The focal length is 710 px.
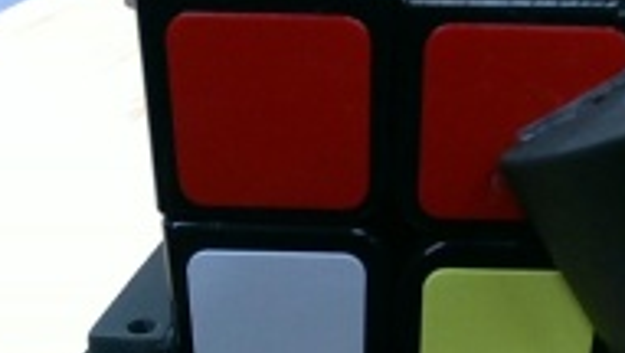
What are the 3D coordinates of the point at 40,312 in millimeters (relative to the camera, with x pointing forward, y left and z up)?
(265, 98, -50)

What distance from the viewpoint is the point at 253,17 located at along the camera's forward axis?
0.059 meters

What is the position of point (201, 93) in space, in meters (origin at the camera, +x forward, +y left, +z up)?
(0.062, 0.009, 0.007)

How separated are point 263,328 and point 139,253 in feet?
0.727

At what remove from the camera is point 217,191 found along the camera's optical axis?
65mm

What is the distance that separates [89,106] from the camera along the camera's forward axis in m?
0.378

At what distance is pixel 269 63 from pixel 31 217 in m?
0.278

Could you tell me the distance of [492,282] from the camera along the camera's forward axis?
6.4cm

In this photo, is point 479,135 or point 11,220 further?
point 11,220

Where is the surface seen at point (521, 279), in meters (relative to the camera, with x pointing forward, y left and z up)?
(0.063, -0.019, -0.009)

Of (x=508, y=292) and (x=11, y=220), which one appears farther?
(x=11, y=220)

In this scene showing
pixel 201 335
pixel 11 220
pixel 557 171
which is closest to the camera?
pixel 557 171

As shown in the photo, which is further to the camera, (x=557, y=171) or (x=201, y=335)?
(x=201, y=335)

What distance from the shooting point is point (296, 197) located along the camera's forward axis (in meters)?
0.064

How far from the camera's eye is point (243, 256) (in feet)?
0.218

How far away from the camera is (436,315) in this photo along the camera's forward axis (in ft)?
0.215

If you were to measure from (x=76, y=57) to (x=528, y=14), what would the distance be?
402 millimetres

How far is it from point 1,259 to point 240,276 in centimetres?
25.5

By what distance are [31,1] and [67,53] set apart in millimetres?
94

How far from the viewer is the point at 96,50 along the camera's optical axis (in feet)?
1.397

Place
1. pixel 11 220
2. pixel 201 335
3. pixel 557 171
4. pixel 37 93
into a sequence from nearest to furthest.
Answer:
1. pixel 557 171
2. pixel 201 335
3. pixel 11 220
4. pixel 37 93

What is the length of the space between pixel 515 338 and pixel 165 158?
0.119ft

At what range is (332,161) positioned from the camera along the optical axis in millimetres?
62
